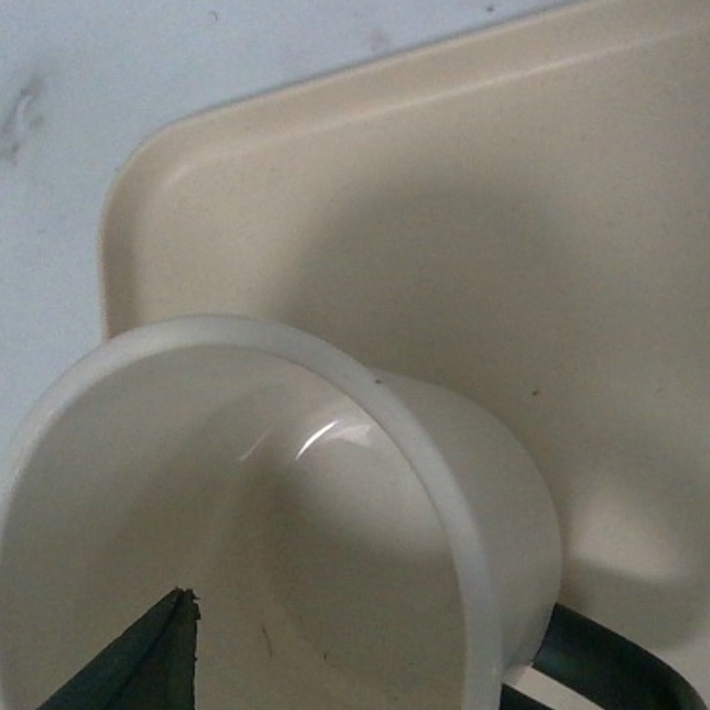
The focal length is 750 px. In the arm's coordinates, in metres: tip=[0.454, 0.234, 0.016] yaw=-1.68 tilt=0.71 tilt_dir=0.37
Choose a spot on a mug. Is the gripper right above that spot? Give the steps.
Mug: at (356, 525)
Spot straight below the gripper: (474, 592)
Error right in the picture ≈ -0.057 m
Error up in the picture ≈ 0.005 m
Picture right, in the arm's axes = (cos(yaw), sin(yaw)) = (cos(-1.68), sin(-1.68)) = (-0.109, -0.994)
Picture up, in the arm's axes = (-sin(yaw), cos(yaw)) = (0.994, -0.109)
Move = error right * picture right + error up * picture up = -0.057 * (-0.109, -0.994) + 0.005 * (0.994, -0.109) = (0.011, 0.056) m
New position = tip + move = (0.454, 0.234) + (0.011, 0.056) = (0.465, 0.290) m
Distance to move = sqrt(0.011^2 + 0.056^2) = 0.057 m
Lined up (within 0.02 m)? 0.057 >= 0.02, so no
